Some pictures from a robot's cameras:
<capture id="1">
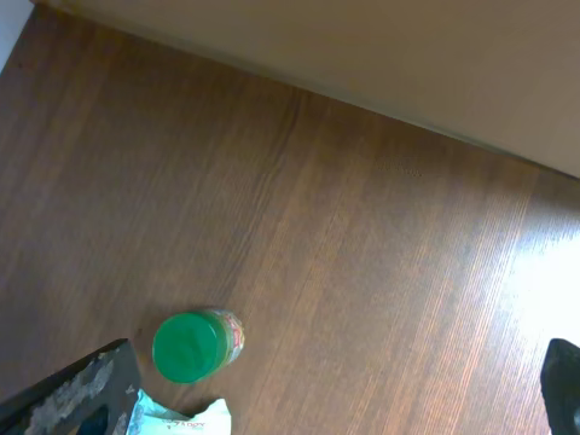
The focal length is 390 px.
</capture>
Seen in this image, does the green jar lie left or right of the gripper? Left.
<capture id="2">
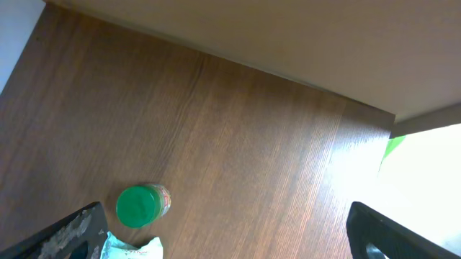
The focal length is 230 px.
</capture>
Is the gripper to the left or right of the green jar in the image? Right.
